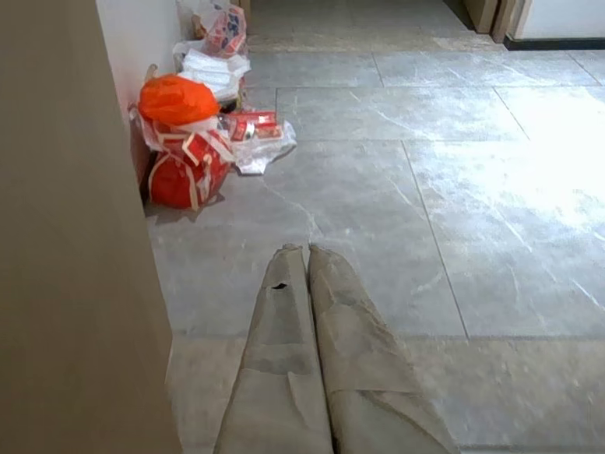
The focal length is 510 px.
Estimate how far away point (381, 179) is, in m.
1.459
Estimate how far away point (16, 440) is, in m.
0.338
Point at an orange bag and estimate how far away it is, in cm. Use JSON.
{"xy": [178, 102], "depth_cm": 119.4}
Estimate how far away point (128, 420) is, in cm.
58.5
